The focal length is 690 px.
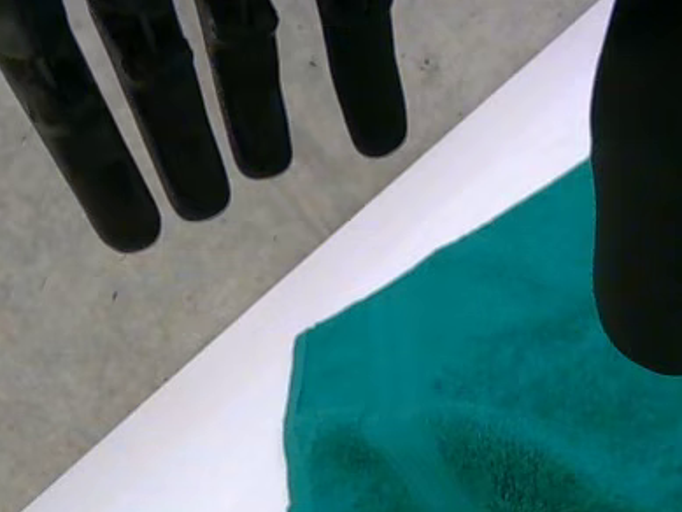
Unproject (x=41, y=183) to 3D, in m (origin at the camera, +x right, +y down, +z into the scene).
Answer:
(-0.276, -0.066, 0.643)

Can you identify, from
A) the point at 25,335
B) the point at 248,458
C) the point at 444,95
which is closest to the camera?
the point at 248,458

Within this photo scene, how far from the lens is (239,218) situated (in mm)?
718

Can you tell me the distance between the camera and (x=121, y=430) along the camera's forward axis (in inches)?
25.78

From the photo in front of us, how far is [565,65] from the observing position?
73.3 centimetres

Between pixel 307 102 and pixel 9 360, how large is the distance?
39.0cm

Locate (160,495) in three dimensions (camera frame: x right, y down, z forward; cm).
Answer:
(-12.7, 16.8, 47.3)

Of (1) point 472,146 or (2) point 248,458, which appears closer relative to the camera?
(2) point 248,458

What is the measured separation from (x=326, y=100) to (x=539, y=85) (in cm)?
22.4

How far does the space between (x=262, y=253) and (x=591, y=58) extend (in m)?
0.389

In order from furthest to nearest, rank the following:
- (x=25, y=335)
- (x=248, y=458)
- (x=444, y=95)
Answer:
(x=444, y=95) → (x=25, y=335) → (x=248, y=458)

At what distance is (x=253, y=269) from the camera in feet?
2.386

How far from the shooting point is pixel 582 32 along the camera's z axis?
0.798 meters

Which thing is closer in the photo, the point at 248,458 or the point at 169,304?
the point at 248,458

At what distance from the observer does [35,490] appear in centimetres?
65.4

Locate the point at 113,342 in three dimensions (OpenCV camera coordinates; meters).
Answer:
(-0.224, 0.086, 0.676)

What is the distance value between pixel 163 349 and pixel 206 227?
13.2 centimetres

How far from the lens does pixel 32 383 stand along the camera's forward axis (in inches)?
25.61

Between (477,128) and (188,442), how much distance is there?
0.444 metres

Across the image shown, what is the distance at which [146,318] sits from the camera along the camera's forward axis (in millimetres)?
688

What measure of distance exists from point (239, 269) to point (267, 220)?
59mm

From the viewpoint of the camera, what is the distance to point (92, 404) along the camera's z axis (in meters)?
0.672
